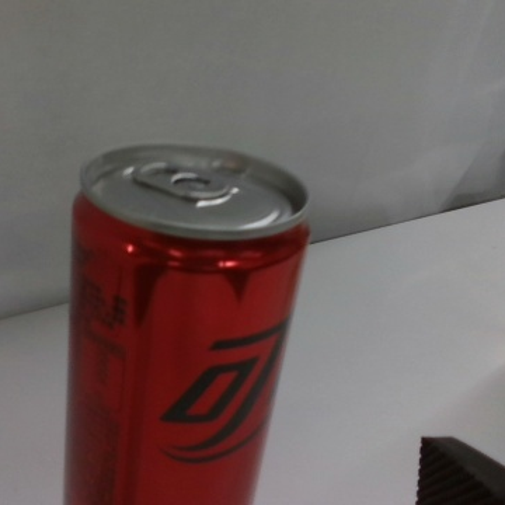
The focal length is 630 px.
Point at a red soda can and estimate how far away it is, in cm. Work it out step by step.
Position in the image: (138, 387)
Edge pixels: (71, 323), (285, 330)
Apparent span = √((285 - 71)² + (330 - 323)²) = 214 px
True span ≈ 5.9 cm
Depth = focal length × true span / apparent span = 630 × 5.9 / 214 = 17.4 cm
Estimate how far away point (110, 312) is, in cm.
16.1
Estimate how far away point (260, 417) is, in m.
0.182
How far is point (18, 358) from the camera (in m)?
0.298
